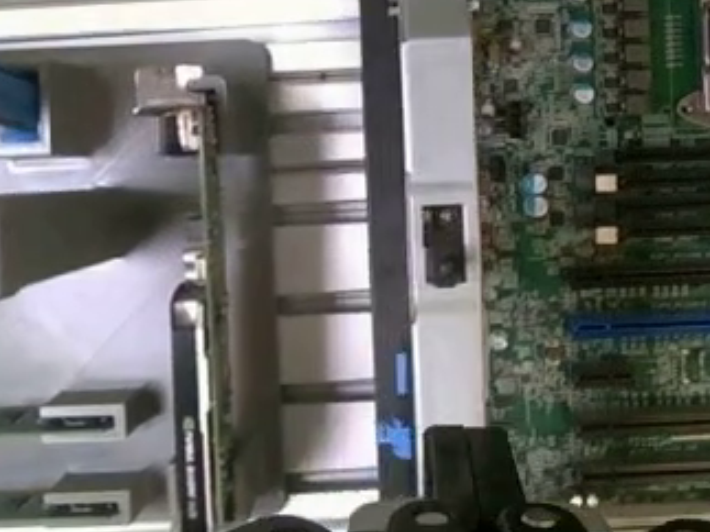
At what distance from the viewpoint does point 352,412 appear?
38.9 cm

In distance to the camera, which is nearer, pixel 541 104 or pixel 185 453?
pixel 185 453

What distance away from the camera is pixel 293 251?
384 millimetres

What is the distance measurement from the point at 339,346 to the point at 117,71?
153mm

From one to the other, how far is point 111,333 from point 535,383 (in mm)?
182

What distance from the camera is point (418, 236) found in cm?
20.9

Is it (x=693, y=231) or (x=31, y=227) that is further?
(x=693, y=231)

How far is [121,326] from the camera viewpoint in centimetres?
38.1

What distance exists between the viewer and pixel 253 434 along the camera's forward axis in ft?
1.255

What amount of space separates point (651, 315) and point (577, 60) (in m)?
0.110

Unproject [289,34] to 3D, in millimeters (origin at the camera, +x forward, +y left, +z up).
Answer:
(375, 29, 102)

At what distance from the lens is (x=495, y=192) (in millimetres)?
356

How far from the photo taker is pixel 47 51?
0.373 meters

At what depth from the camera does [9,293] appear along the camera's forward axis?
0.818 feet

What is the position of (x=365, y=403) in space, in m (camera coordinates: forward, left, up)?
(0.389, -0.005, -0.060)

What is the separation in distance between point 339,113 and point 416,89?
175 mm

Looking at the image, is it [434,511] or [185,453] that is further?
[185,453]
